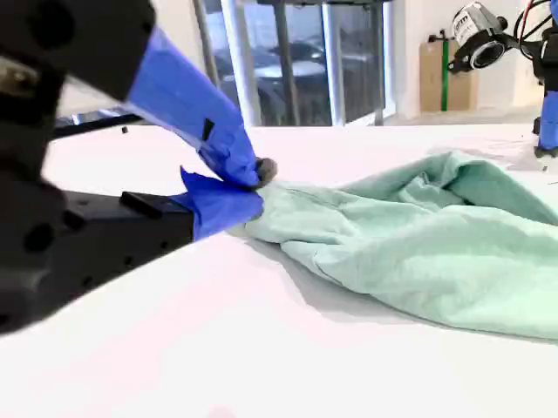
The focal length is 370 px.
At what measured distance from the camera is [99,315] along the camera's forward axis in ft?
0.652

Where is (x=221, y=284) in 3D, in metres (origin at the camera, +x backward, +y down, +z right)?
(-0.217, 0.053, -0.044)

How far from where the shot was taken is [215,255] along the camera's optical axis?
0.257 meters

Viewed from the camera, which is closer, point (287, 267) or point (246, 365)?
point (246, 365)

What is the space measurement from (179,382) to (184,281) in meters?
0.084

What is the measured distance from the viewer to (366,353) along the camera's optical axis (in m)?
0.151

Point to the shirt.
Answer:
(418, 235)

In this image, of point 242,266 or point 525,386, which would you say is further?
point 242,266

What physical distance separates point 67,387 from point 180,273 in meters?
0.092

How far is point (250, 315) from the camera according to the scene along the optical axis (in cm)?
18.4

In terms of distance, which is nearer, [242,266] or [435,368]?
[435,368]

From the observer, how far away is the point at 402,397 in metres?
0.129

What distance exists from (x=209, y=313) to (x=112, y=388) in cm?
5.2

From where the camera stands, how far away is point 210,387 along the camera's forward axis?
5.62 inches

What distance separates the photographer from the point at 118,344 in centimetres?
17.5

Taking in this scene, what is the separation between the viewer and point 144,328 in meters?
0.184

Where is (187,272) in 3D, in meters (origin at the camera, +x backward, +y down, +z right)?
(-0.236, 0.049, -0.069)

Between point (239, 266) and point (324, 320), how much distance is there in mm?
80
